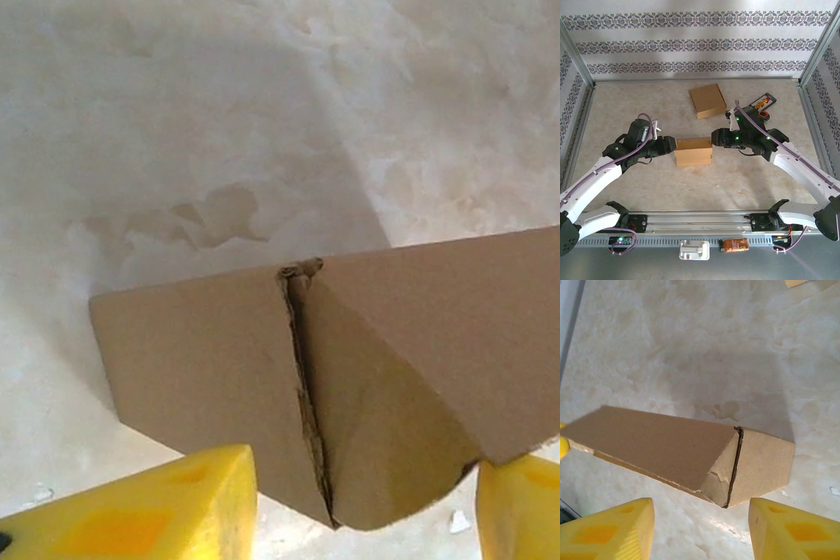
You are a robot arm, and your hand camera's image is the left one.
Looking down the gripper's axis, the fingertips are behind the box @ (x=493, y=324) by three centimetres.
Aligning the TCP with the box @ (x=493, y=324) requires a shift to the right.
